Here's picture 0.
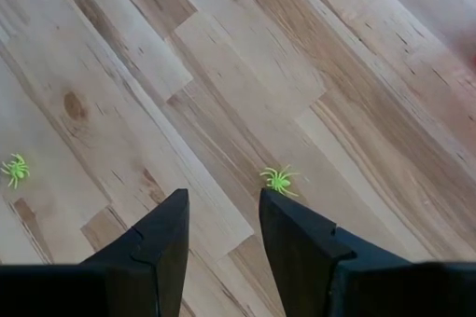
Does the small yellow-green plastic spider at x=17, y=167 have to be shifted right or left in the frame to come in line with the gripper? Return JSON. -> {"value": "right"}
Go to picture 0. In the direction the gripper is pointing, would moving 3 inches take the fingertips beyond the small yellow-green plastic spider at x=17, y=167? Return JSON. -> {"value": false}
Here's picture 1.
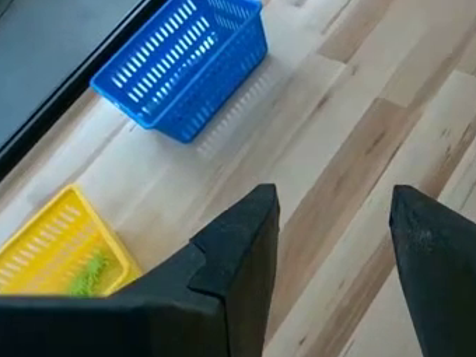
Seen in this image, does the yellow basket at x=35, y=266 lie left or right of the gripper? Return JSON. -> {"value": "left"}
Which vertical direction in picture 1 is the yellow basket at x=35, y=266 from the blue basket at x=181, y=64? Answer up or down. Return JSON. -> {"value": "down"}
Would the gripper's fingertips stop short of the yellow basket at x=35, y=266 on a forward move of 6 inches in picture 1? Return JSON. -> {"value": true}
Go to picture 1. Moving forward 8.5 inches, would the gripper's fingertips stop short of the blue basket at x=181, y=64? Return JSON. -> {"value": true}
